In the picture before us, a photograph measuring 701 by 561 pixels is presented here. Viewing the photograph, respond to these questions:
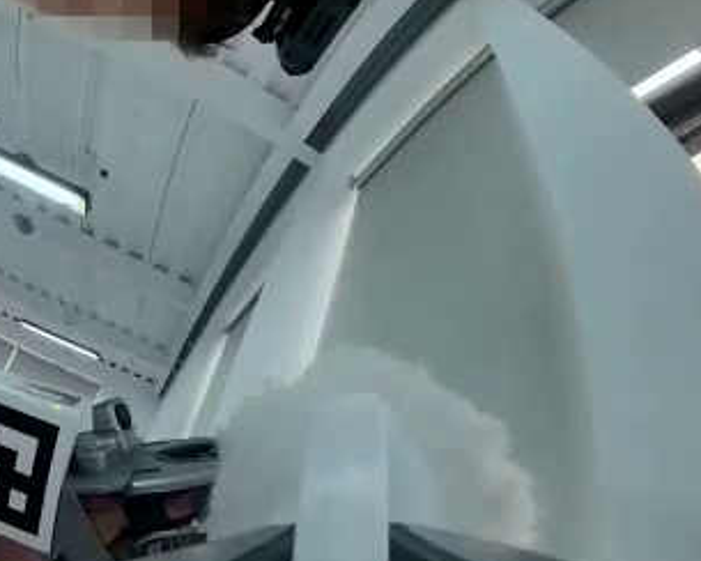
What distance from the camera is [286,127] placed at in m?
1.48

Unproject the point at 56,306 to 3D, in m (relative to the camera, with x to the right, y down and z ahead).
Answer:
(-3.470, 0.171, 3.416)

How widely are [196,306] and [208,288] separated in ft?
1.04

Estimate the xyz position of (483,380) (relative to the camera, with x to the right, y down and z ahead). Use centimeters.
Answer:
(17.6, 12.7, 42.4)

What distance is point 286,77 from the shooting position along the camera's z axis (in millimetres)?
1491

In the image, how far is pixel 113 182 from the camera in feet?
6.66

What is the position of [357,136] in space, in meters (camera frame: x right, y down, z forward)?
(0.025, -0.554, 1.326)

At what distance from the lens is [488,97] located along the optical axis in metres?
0.87

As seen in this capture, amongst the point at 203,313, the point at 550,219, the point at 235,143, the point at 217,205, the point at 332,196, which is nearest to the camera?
the point at 550,219

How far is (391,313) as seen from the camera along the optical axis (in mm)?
721

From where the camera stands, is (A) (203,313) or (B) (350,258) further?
(A) (203,313)

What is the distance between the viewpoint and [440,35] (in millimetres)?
1001

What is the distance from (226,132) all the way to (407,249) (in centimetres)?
137.6

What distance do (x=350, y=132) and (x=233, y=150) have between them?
2.589 ft

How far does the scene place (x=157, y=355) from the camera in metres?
3.89

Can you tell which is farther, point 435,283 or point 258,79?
point 258,79

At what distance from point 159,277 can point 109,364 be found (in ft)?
10.41

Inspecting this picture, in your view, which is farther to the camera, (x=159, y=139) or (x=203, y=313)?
(x=203, y=313)

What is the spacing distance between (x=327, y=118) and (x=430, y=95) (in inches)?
21.23

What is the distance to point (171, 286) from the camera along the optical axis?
2697 mm

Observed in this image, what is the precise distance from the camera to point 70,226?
7.818ft

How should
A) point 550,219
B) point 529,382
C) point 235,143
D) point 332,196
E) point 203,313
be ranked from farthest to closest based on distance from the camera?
1. point 203,313
2. point 235,143
3. point 332,196
4. point 550,219
5. point 529,382

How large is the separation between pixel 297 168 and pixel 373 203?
69.0 centimetres
